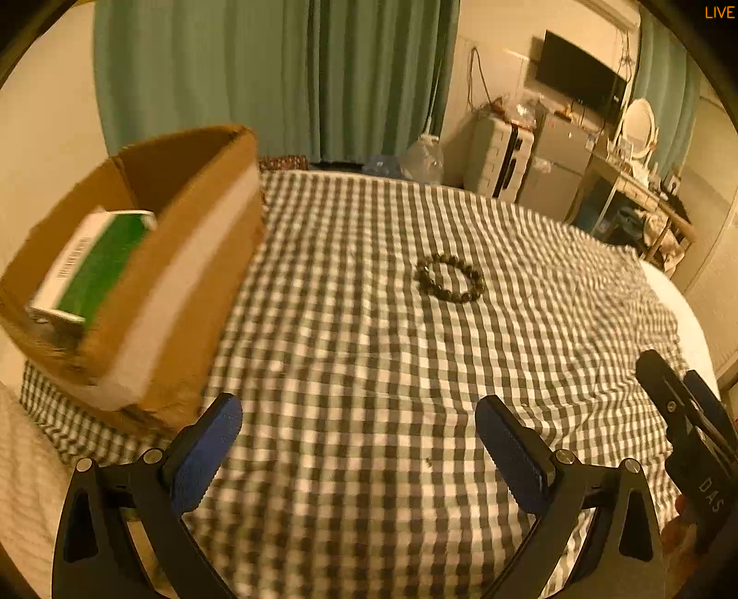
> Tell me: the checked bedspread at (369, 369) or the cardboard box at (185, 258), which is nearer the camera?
the cardboard box
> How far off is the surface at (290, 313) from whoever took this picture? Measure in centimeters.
approximately 26.4 centimetres
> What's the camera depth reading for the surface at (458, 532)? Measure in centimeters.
approximately 14.8 centimetres
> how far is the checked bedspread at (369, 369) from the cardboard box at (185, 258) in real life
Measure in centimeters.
approximately 16.5 centimetres
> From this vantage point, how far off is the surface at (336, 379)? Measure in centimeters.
approximately 22.6 centimetres
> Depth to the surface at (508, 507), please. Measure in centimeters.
approximately 15.8 centimetres
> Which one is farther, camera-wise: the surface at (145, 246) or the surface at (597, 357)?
the surface at (597, 357)
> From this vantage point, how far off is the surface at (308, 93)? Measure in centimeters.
approximately 140.9 centimetres
